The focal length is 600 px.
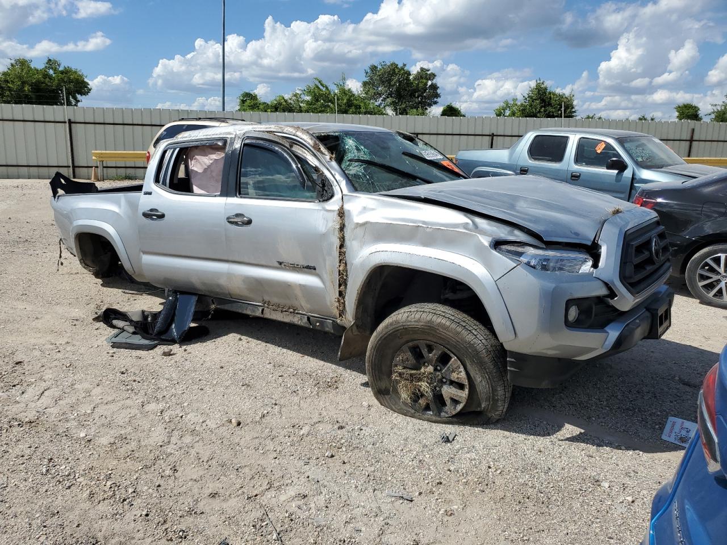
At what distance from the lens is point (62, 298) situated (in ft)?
20.5

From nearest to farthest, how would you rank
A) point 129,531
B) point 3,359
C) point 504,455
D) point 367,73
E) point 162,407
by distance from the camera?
point 129,531 → point 504,455 → point 162,407 → point 3,359 → point 367,73

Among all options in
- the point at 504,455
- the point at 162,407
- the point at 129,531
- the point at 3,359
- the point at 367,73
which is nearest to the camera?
the point at 129,531

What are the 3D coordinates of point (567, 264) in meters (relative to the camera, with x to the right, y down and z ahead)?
(1.06, -0.04, 3.13)

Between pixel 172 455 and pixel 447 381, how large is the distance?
1608mm

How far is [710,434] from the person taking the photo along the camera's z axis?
153 cm

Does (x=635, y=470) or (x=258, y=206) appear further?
(x=258, y=206)

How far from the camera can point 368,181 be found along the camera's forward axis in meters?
4.07

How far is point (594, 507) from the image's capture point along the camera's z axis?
284 cm

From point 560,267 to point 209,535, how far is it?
213 cm

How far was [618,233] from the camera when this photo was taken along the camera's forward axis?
3.32m

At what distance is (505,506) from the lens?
2865 mm

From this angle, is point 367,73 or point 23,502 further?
point 367,73

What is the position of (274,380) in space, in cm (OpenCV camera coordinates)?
(-64, 77, 431)

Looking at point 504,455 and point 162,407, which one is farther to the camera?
point 162,407

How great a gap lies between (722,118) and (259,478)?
54.3 m

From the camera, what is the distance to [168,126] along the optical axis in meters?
11.6

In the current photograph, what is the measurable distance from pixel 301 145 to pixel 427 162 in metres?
1.09

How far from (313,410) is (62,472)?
4.76 ft

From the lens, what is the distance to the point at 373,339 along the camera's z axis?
145 inches

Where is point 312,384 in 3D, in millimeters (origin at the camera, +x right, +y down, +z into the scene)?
(-363, 792, 4246)

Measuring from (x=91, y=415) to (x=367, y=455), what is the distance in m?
1.79

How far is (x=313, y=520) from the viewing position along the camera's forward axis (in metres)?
2.79
